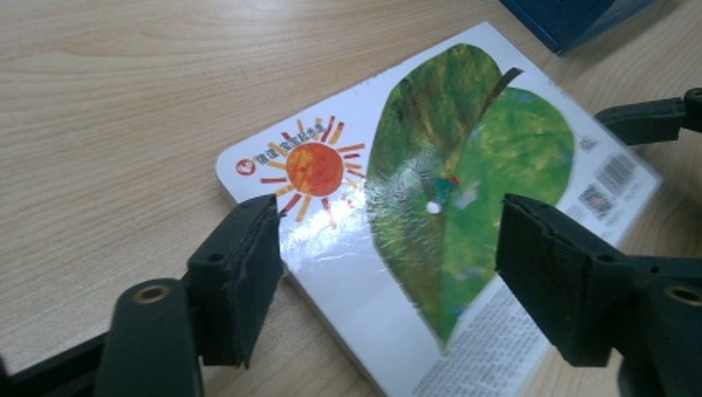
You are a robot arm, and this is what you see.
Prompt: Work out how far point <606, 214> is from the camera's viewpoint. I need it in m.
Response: Approximately 0.170 meters

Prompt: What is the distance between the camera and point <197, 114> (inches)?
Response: Approximately 5.7 inches

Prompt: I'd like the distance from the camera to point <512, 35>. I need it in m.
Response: Approximately 0.242 meters

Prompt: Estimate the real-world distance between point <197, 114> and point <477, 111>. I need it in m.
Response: Approximately 0.130 meters

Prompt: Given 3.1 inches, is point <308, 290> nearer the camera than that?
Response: No

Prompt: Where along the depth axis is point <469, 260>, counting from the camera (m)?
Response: Approximately 0.138 meters

